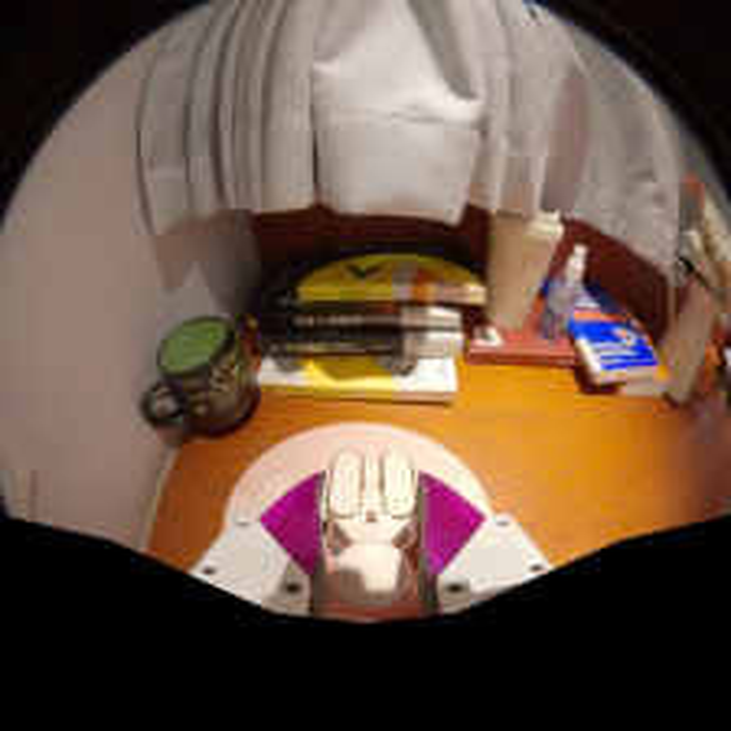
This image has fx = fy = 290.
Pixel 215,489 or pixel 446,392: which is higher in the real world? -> pixel 446,392
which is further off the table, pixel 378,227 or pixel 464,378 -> pixel 378,227
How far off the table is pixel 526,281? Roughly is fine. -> about 10 centimetres
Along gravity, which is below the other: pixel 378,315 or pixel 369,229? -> pixel 378,315
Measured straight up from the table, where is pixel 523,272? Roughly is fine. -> about 11 centimetres
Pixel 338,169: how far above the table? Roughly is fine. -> about 22 centimetres
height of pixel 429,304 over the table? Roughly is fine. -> about 8 centimetres
